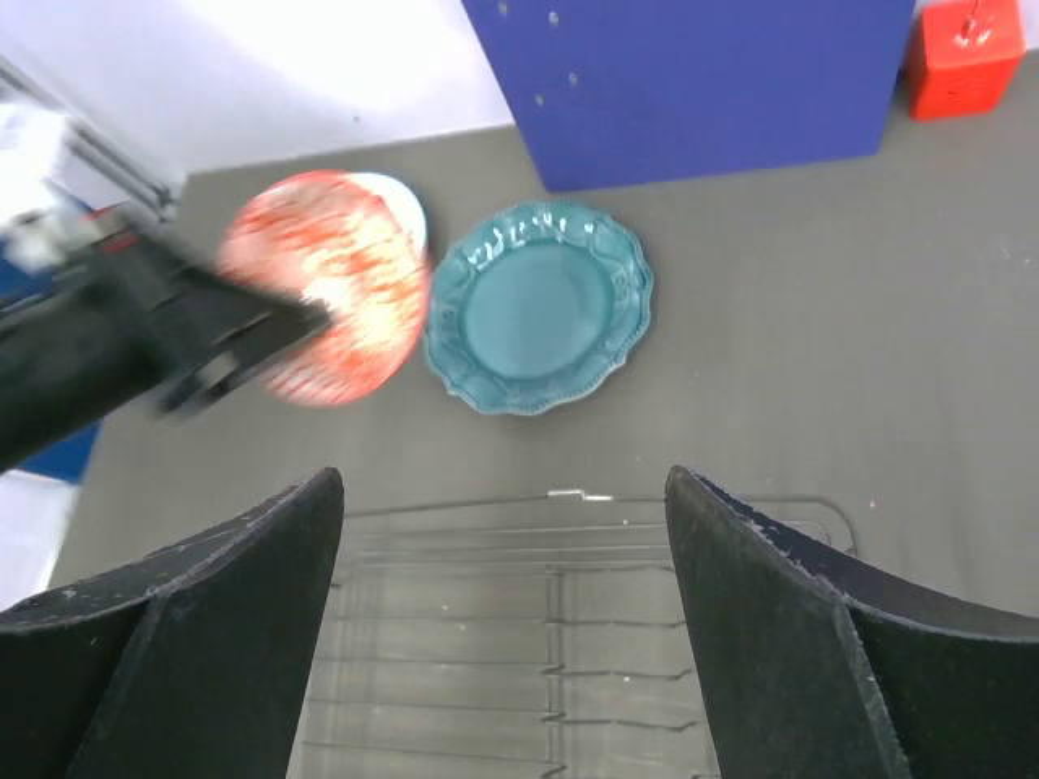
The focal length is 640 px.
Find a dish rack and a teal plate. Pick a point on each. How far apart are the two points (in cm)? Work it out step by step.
Dish rack: pixel (504, 640), depth: about 47.5 cm
Teal plate: pixel (539, 307), depth: about 55.8 cm
Offset across the image: about 26.2 cm
Depth offset = 55.8 - 47.5 = 8.3 cm
Straight-line distance = sqrt(offset across the image^2 + depth offset^2) = sqrt(26.2^2 + 8.3^2) = 27.5 cm
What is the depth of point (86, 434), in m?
0.684
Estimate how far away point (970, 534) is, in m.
0.404
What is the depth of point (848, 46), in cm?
42.3
